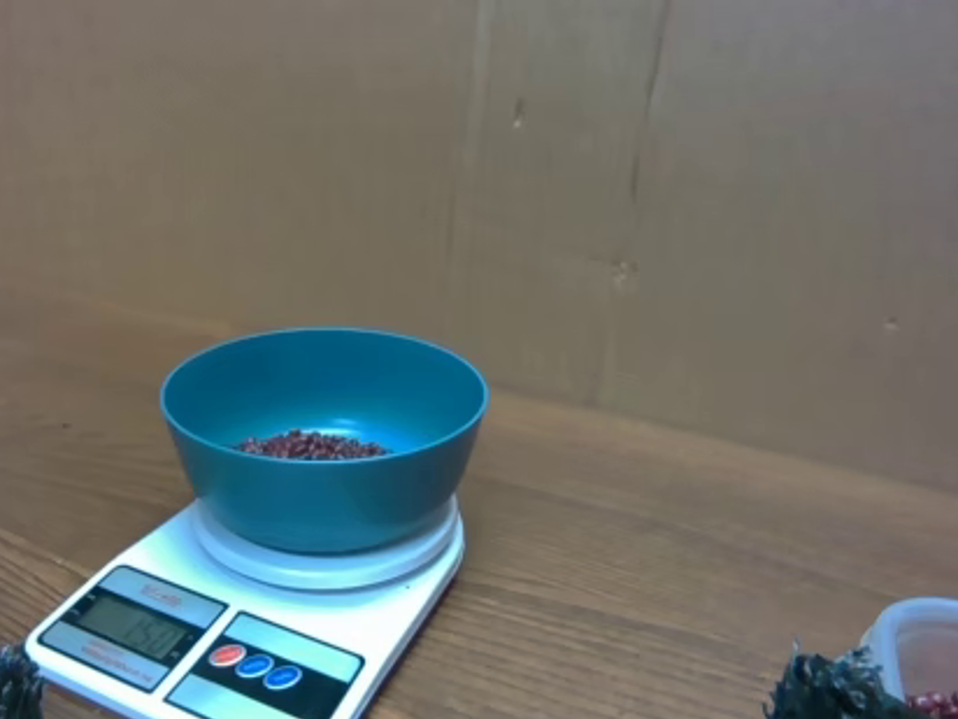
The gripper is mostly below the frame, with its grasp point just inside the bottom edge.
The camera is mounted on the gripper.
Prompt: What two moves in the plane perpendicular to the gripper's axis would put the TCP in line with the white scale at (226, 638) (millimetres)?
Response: 84 left, 160 down

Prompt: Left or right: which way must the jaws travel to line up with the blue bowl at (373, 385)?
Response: left

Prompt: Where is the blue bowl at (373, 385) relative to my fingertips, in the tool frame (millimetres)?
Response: 25 left, 106 down, 361 forward

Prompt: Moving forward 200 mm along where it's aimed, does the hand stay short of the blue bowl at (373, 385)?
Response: Yep

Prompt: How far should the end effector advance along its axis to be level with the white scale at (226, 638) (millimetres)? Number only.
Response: 193

